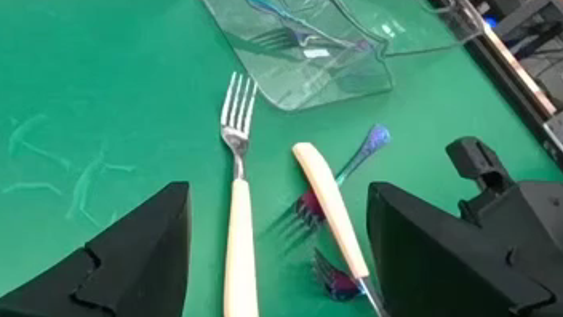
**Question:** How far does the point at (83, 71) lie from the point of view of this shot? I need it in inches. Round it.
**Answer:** 12 in

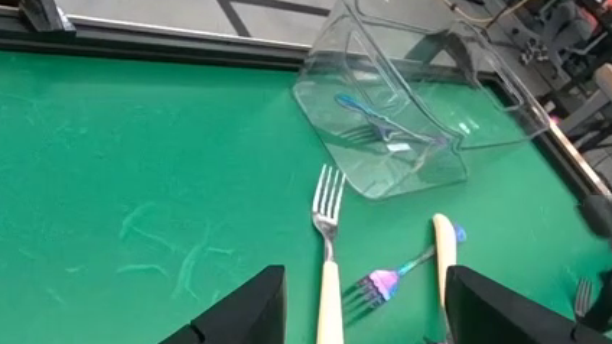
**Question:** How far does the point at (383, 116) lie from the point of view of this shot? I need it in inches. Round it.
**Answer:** 15 in

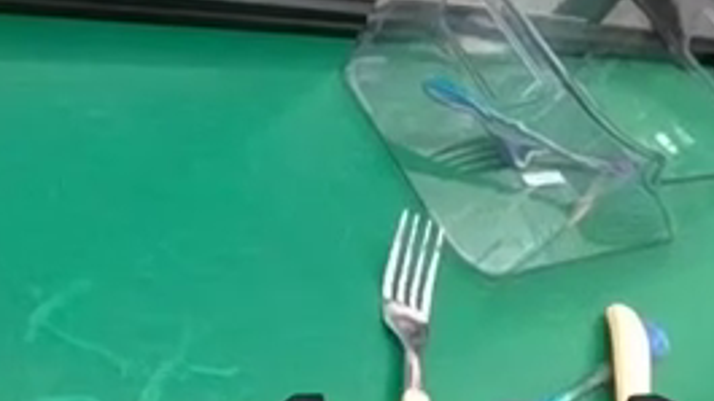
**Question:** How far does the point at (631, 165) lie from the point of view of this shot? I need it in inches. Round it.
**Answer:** 14 in

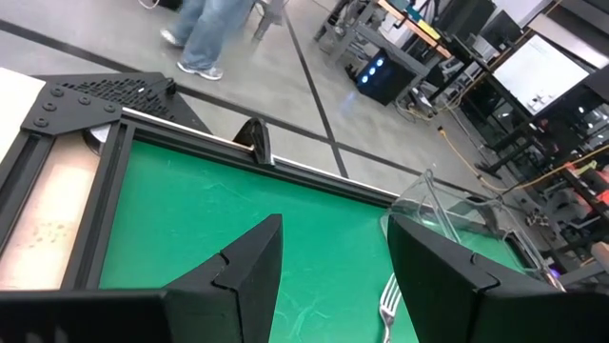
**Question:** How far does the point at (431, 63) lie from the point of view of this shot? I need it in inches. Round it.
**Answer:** 138 in

